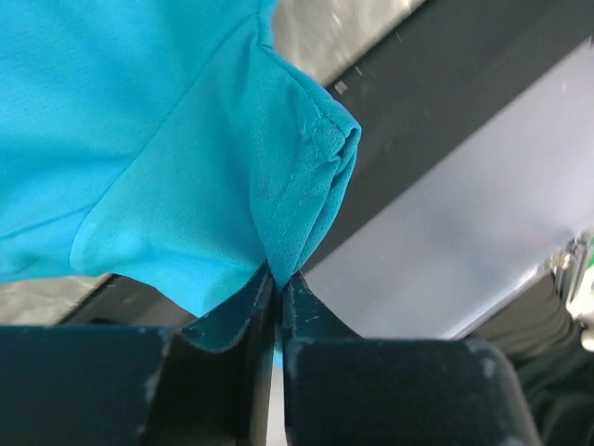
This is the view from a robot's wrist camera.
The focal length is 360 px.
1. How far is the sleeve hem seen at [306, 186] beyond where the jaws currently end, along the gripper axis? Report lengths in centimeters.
1.2
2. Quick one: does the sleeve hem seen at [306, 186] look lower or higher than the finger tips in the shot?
higher
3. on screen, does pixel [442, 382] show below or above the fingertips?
below
